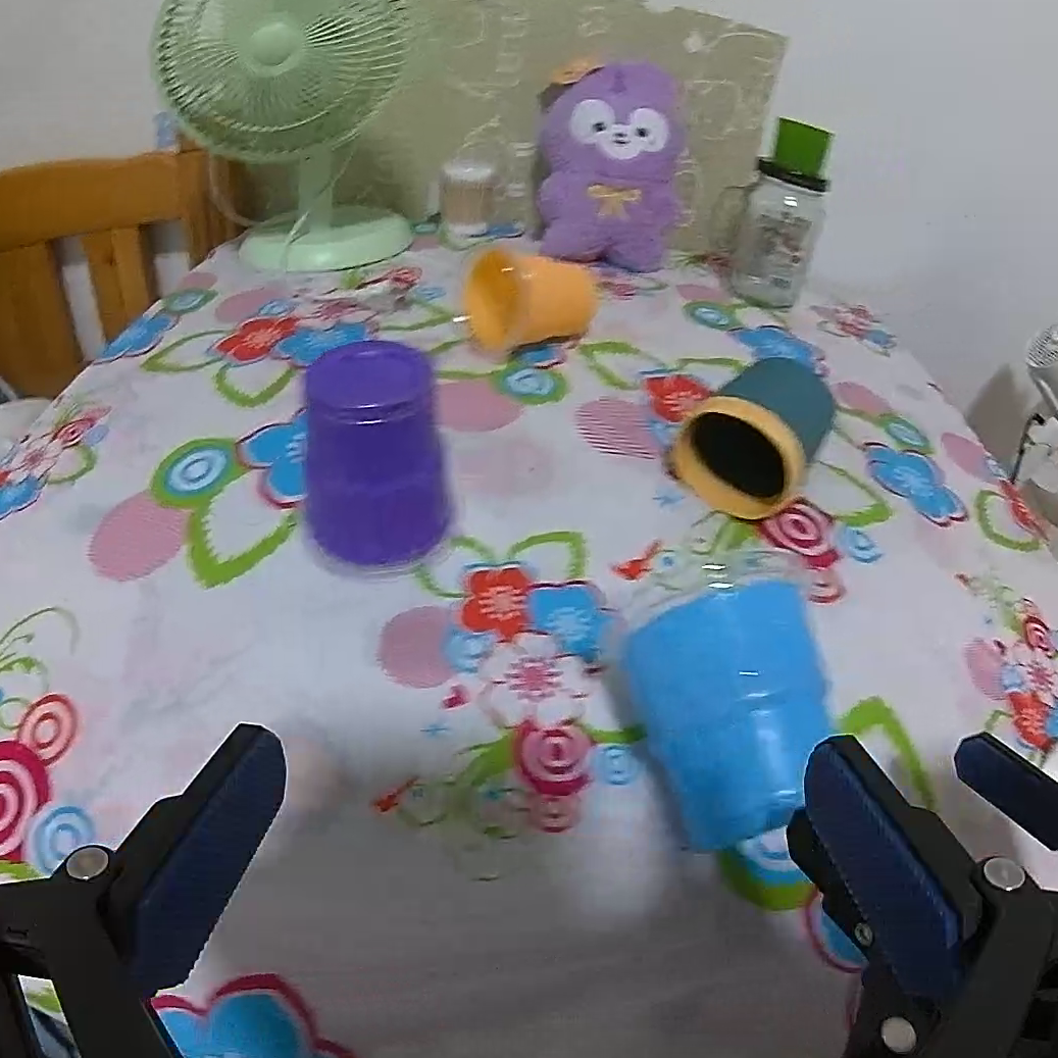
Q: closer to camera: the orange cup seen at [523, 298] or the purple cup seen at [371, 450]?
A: The purple cup, by the look of it.
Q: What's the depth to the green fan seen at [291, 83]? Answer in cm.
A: About 34.8 cm.
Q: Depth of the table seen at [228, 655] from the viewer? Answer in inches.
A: Roughly 8.8 in.
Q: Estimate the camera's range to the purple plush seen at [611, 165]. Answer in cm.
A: Maybe 50.2 cm.
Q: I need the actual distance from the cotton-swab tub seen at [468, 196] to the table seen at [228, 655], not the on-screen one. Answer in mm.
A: About 535 mm apart.
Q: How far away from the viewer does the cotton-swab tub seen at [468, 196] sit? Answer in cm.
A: Close to 56.9 cm.
